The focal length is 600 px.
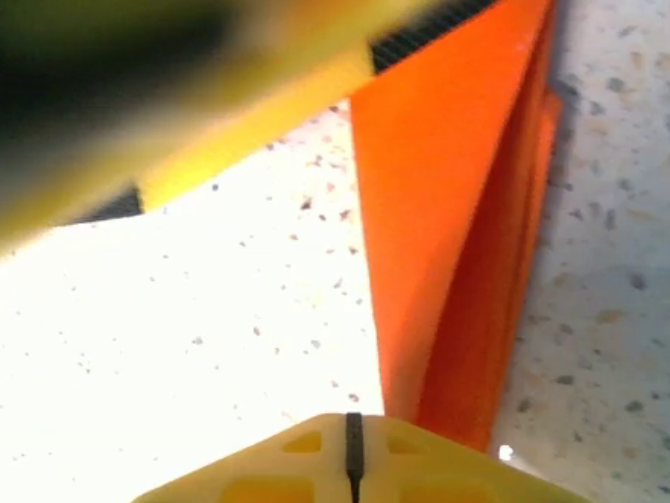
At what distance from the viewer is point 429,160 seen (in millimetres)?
93

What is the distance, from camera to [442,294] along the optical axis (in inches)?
3.71

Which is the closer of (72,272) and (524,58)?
(524,58)

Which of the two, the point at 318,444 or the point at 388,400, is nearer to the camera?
the point at 318,444

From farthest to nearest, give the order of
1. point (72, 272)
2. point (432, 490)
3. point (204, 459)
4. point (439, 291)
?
point (72, 272) → point (204, 459) → point (439, 291) → point (432, 490)

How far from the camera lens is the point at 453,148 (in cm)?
9.0

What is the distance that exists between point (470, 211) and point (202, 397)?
3.43 inches

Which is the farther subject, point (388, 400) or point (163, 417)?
point (163, 417)

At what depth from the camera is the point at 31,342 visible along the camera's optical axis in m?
0.196

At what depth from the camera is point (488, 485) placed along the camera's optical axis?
0.068 meters

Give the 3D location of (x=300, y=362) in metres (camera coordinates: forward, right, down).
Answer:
(0.124, -0.007, 0.023)

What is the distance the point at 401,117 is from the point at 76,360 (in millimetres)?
134

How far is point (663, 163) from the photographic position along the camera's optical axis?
78 millimetres

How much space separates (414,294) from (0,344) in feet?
0.569

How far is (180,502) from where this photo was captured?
0.212 feet

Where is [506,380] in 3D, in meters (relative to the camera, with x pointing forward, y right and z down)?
(0.096, 0.028, 0.021)

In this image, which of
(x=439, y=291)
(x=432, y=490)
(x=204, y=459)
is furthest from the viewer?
(x=204, y=459)

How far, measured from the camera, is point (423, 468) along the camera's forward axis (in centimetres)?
7.2

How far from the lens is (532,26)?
8.1 cm

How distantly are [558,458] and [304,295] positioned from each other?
2.14 inches

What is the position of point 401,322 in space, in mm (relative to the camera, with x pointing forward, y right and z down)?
(101, 11, 12)

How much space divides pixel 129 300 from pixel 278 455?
0.314 feet
